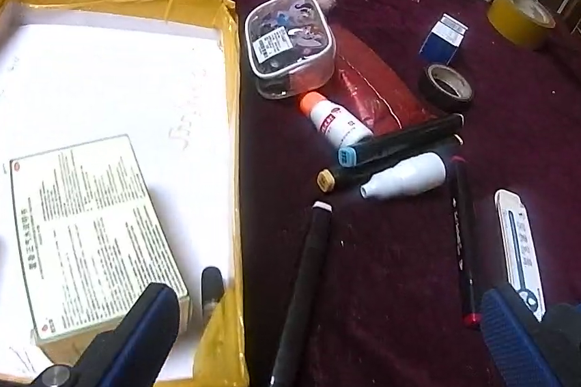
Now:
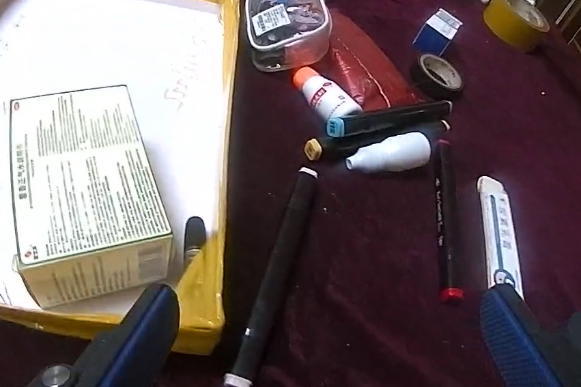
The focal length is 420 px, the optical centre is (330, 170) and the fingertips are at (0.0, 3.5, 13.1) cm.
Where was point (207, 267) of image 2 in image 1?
[227, 323]
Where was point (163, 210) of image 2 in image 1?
[177, 271]
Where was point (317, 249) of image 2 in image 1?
[336, 284]
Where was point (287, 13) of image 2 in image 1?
[288, 37]
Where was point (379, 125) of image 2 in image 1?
[392, 148]
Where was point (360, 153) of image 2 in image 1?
[374, 180]
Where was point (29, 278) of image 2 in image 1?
[49, 350]
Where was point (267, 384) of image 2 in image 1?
out of view
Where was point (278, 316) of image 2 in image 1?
[302, 359]
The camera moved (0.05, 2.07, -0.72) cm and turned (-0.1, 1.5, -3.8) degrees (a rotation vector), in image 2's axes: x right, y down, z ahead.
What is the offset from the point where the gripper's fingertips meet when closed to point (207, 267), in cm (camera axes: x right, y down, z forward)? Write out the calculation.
Match in image 1: (227, 323)
Lens distortion: too large to triangulate
Estimated depth ≈ 17.5 cm
Right of the camera ≈ -5.4 cm
Down from the camera ≈ 4.3 cm
Offset = (right, down, depth) − fingertips = (-5.4, 4.3, 17.5) − (0.0, 3.5, 13.1) = (-5.4, 0.8, 4.4) cm
Between the fingers? no
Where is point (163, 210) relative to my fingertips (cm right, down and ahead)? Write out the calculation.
Match in image 1: (177, 271)
Lens distortion: too large to triangulate
Estimated depth ≈ 17.2 cm
Right of the camera ≈ -7.3 cm
Down from the camera ≈ 1.8 cm
Offset = (right, down, depth) − fingertips = (-7.3, 1.8, 17.2) − (0.0, 3.5, 13.1) = (-7.3, -1.7, 4.1) cm
Between the fingers? no
